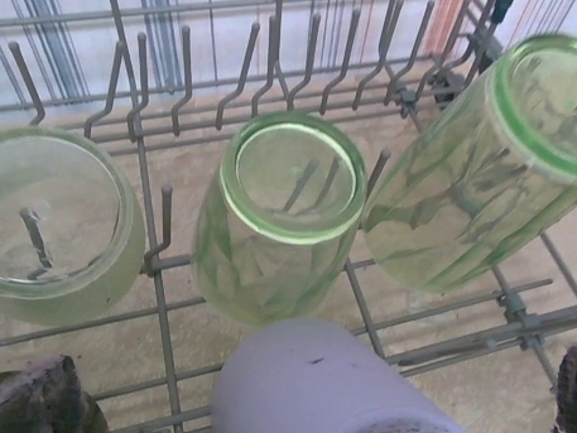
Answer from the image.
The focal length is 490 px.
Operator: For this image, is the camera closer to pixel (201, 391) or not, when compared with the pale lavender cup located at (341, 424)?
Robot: No.
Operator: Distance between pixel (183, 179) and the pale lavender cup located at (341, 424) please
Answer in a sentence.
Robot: Measured in 3D, the distance from pixel (183, 179) to the pale lavender cup located at (341, 424) is 26.8 centimetres.
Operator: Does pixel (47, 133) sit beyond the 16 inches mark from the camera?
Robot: No.
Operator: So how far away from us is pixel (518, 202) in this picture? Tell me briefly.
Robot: The z-distance from the camera to pixel (518, 202) is 18.6 centimetres.
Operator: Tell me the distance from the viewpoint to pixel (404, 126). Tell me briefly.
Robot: Pixel (404, 126) sits 40.0 centimetres from the camera.
